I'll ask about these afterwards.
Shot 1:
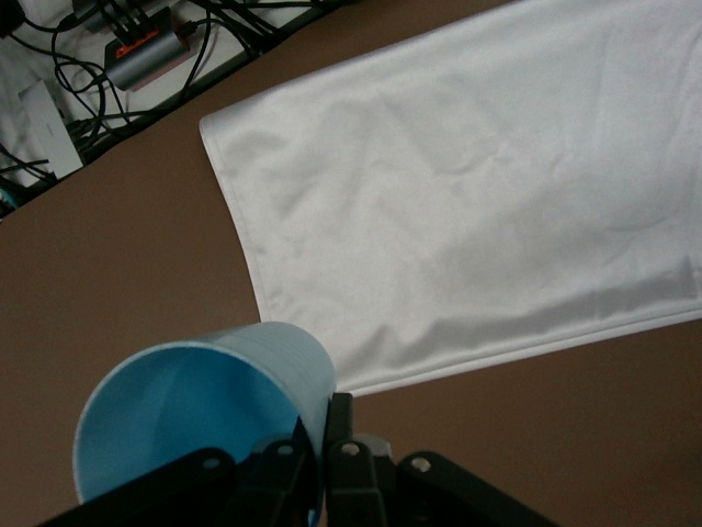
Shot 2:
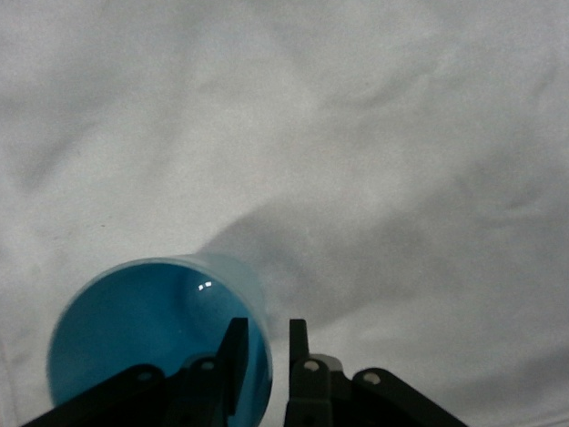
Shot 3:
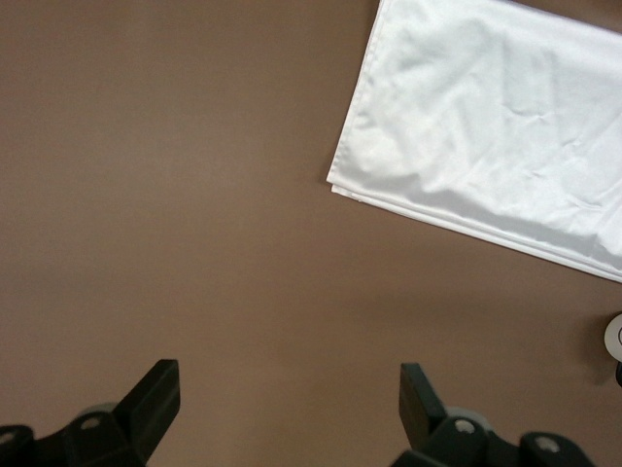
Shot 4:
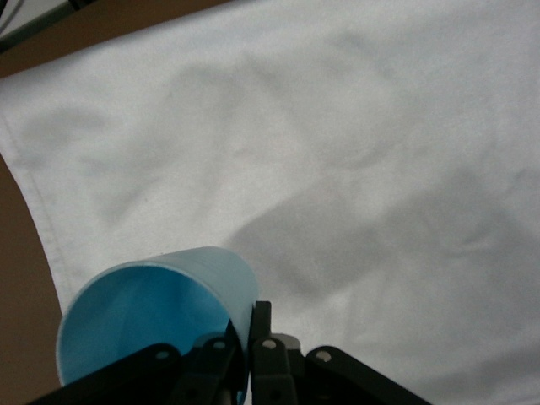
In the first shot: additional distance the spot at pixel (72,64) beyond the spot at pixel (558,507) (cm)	7.3
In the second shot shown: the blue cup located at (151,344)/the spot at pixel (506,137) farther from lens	spot at pixel (506,137)
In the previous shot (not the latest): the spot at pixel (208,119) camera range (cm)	58.6
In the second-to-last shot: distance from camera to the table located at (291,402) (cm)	63.1
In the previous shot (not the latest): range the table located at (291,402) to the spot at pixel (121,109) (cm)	54.7
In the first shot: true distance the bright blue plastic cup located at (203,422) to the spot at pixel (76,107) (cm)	50.4
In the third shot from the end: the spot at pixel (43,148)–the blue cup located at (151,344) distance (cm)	12.7
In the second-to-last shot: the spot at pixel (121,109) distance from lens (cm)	58.6
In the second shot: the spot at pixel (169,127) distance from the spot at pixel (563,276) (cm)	23.3
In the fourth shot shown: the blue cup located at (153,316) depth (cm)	17.3
